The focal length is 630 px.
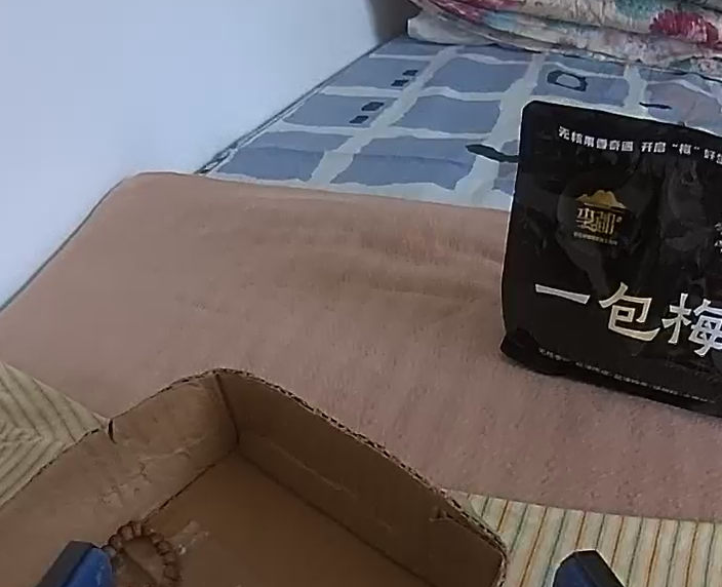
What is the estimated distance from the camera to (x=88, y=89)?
0.520 metres

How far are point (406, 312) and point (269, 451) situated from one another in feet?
0.498

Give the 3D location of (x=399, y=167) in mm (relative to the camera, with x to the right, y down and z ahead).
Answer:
(38, -124, 612)

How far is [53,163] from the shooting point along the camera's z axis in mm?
501

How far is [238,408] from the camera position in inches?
11.53

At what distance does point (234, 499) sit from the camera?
0.287m

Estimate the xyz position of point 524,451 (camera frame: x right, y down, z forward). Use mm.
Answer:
(85, 80, 311)

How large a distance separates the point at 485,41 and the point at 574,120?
2.536 ft

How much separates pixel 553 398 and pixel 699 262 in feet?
0.368

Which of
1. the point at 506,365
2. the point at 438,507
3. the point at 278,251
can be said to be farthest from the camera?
the point at 278,251

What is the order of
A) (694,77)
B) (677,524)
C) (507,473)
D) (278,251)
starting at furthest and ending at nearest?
1. (694,77)
2. (278,251)
3. (507,473)
4. (677,524)

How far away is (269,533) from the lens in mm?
272

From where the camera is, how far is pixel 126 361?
0.390 meters

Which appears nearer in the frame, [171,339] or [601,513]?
[601,513]

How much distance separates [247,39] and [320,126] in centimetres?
14.6

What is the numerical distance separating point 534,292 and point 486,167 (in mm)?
288

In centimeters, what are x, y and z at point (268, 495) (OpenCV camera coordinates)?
(-4.4, 9.6, 28.9)

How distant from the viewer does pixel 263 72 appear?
0.777 meters

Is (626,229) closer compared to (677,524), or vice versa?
(677,524)

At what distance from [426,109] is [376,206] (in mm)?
300

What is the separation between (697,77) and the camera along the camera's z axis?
0.868m

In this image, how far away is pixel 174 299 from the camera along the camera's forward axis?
17.33 inches

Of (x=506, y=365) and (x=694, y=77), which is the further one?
(x=694, y=77)
